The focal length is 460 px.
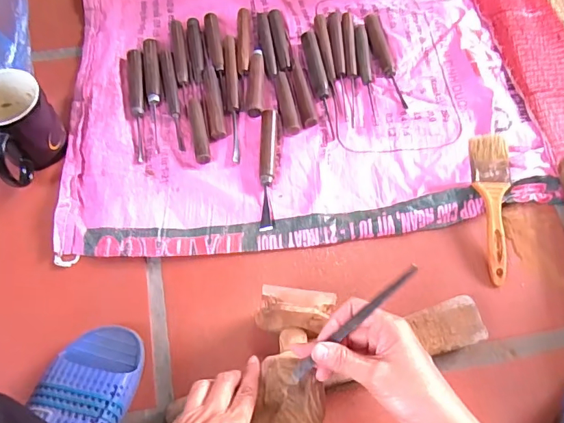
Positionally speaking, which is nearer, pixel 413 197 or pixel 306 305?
pixel 306 305

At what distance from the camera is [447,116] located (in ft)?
2.066

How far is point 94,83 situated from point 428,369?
54.4 centimetres

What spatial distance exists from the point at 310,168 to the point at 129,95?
10.55 inches

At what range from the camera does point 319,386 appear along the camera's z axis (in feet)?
1.380

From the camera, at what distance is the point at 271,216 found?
1.824ft

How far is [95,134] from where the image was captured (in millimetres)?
586

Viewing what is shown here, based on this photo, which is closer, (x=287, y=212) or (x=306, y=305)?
(x=306, y=305)

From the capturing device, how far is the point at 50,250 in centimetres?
52.5

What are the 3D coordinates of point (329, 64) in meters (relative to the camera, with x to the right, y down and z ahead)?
(0.068, -0.211, 0.657)

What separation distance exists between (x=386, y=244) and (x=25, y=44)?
1.726ft

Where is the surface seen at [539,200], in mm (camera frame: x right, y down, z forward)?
(323, -13, 580)

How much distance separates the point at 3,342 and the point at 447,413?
0.445m

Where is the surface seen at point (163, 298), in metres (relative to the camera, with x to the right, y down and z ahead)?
(-0.134, 0.099, 0.515)

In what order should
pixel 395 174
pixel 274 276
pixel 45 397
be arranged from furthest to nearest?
pixel 395 174
pixel 274 276
pixel 45 397

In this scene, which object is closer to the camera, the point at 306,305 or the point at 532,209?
the point at 306,305

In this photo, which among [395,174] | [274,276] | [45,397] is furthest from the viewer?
[395,174]

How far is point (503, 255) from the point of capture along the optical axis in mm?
537

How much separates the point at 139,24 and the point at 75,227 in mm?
335

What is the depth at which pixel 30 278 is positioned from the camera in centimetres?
51.6

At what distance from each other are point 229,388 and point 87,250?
24.8 centimetres

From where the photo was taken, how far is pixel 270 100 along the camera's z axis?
0.634 meters

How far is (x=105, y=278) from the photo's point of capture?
0.519 m
